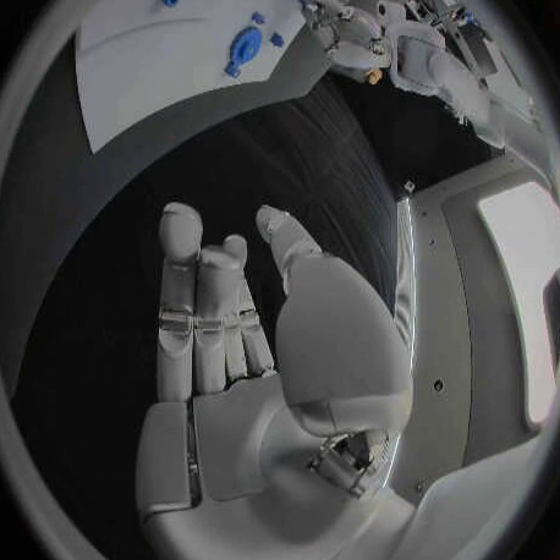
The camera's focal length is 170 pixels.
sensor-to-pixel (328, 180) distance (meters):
1.066
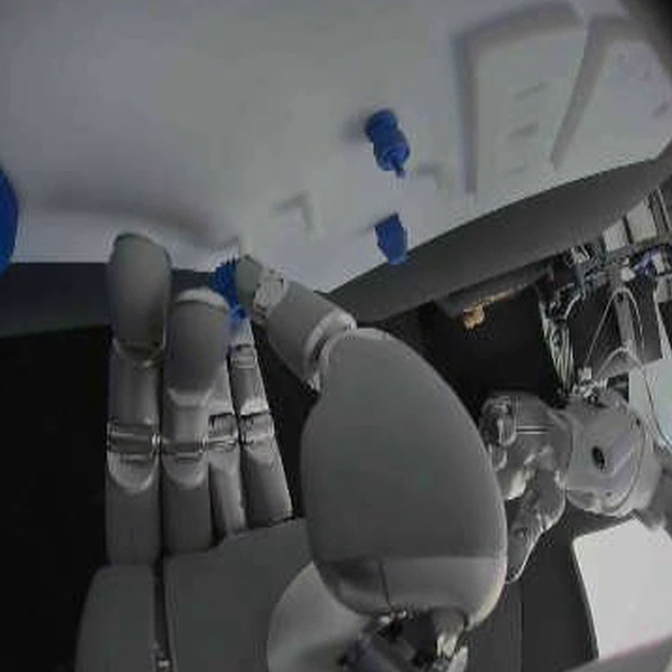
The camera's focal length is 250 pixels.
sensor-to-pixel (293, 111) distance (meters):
0.076
